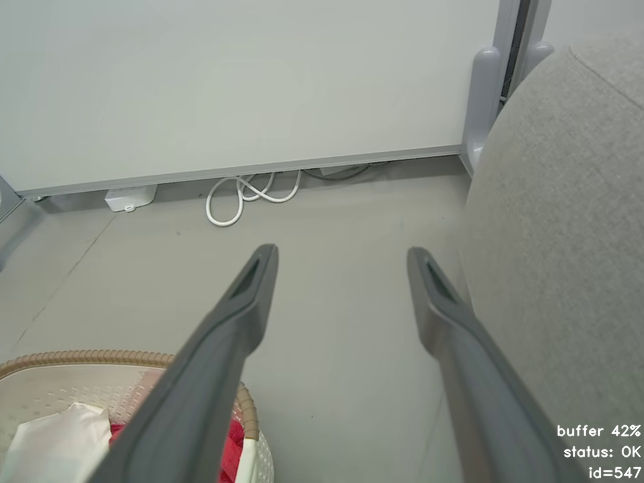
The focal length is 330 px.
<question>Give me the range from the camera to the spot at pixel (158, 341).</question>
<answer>~0.492 m</answer>
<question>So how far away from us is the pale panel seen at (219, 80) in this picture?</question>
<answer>~0.521 m</answer>
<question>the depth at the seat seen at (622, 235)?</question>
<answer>~0.128 m</answer>
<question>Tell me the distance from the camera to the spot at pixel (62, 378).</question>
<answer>~0.327 m</answer>
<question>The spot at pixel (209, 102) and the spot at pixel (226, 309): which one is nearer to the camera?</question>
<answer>the spot at pixel (226, 309)</answer>
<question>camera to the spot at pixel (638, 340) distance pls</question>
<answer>~0.113 m</answer>
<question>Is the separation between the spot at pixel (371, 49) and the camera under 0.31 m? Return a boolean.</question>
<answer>false</answer>
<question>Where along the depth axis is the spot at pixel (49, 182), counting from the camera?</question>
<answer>~0.688 m</answer>
